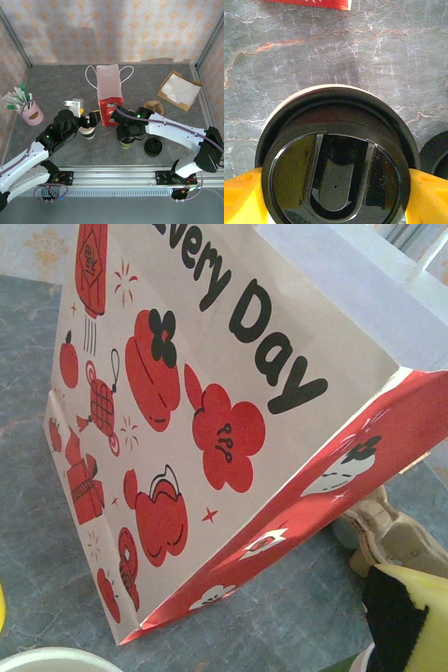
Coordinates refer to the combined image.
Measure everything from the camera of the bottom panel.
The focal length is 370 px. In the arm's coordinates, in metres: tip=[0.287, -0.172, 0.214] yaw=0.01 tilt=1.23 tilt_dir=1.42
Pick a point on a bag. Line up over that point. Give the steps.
Bag: at (190, 409)
Where the gripper would land: (103, 656)
Error right in the picture ≈ 0.006 m
Error up in the picture ≈ 0.075 m
Picture right, in the arm's axes = (cos(yaw), sin(yaw)) = (cos(0.01), sin(0.01)) = (1.000, 0.010)
Picture up, in the arm's axes = (-sin(yaw), cos(yaw)) = (-0.010, 1.000)
Move = error right * picture right + error up * picture up = 0.006 * (1.000, 0.010) + 0.075 * (-0.010, 1.000) = (0.005, 0.075) m
Goal = tip + move = (0.287, -0.172) + (0.005, 0.075) = (0.292, -0.097) m
Length of the move = sqrt(0.005^2 + 0.075^2) = 0.075 m
Already lined up (within 0.02 m)? 0.075 >= 0.02, so no
